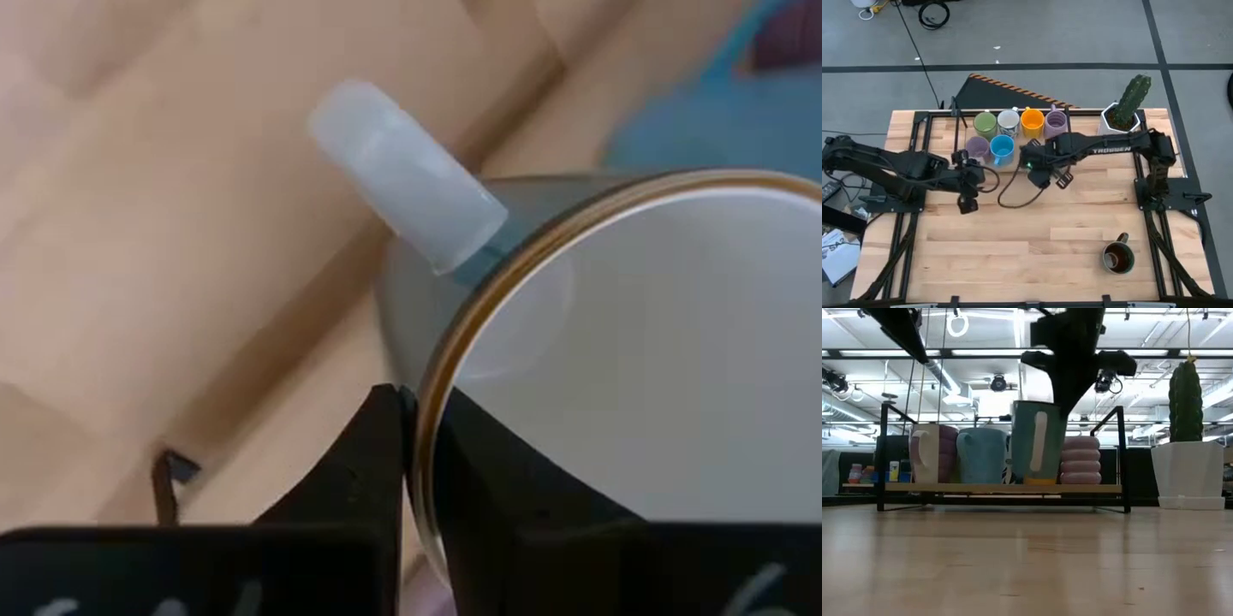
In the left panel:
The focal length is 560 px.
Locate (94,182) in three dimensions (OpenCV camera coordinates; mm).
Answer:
(-119, -47, 200)

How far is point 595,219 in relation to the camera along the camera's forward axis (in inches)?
3.25

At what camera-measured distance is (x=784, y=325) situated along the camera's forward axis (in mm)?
115

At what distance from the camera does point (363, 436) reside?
0.082 meters

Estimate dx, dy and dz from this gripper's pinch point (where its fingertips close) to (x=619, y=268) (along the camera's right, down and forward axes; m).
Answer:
(0.044, -0.028, 0.018)

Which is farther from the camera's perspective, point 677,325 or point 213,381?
point 213,381

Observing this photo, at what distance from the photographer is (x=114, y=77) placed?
191 millimetres

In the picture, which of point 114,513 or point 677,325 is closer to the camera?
point 677,325

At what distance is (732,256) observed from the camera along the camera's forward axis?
0.367 ft

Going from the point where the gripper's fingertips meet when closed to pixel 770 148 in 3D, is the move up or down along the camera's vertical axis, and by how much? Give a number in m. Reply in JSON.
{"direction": "up", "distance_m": 0.066}

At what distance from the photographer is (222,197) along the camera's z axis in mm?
222

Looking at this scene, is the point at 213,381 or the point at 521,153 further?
the point at 213,381

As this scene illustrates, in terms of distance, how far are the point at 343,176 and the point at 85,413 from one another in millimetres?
152

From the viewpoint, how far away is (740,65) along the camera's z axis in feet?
0.640

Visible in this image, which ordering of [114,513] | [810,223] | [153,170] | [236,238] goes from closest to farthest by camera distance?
[810,223], [153,170], [236,238], [114,513]

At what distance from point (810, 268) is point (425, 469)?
8.0 cm

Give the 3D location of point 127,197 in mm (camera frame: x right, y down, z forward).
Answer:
(-110, -43, 207)

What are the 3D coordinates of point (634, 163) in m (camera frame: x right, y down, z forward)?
(0.083, -0.054, 0.216)

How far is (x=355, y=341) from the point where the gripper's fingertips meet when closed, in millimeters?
116

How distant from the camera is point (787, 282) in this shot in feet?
0.365

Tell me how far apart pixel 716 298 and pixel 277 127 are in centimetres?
17.1

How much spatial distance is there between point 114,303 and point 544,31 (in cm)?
22.2

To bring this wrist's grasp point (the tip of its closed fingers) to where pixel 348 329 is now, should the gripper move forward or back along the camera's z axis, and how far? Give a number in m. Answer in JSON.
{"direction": "forward", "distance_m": 0.113}

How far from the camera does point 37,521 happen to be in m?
0.238

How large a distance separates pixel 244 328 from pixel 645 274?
17.6cm

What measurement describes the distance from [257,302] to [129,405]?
0.072m

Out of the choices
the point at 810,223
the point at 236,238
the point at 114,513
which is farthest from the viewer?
the point at 114,513
